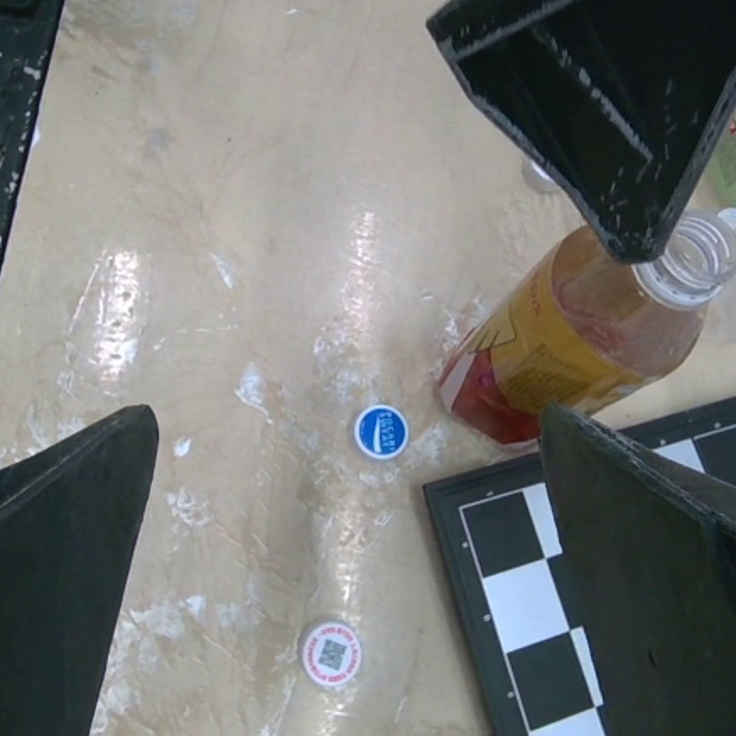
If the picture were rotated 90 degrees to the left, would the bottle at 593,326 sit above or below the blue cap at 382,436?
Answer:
above
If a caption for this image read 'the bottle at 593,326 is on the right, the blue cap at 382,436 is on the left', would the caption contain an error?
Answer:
no
